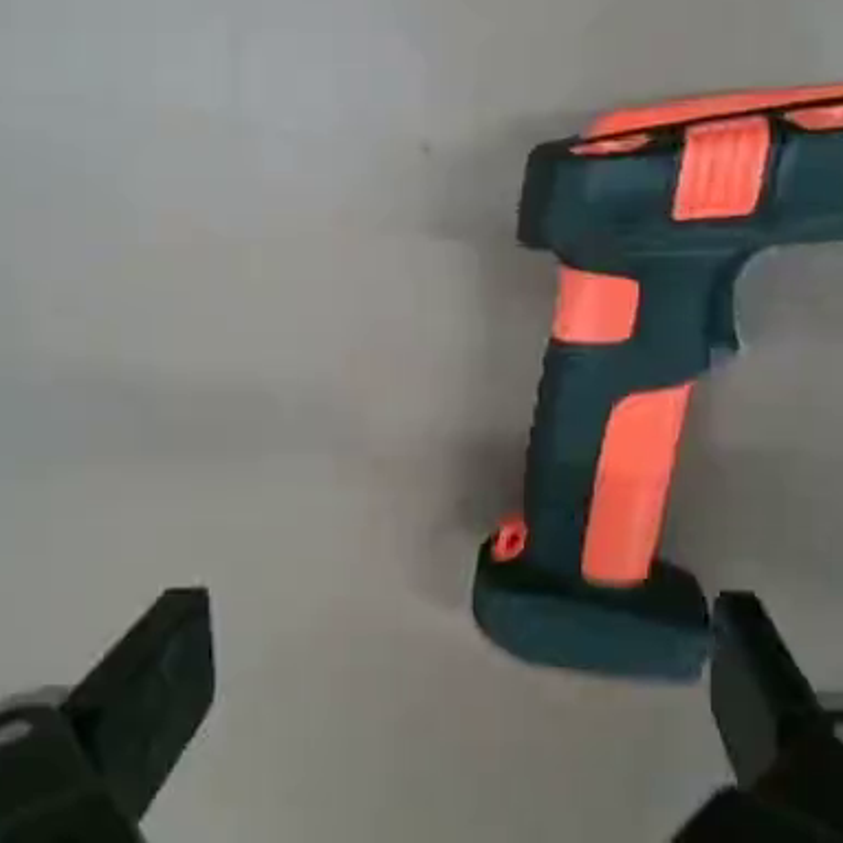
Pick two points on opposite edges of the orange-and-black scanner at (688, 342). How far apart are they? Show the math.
Physical size ~ 17.3 cm
Edges: (636, 676), (727, 95)
Apparent size = sqrt((727 - 636)**2 + (676 - 95)**2) = 588 px
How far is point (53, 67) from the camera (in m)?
0.263
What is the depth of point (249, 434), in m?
0.284
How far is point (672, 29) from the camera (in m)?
0.259
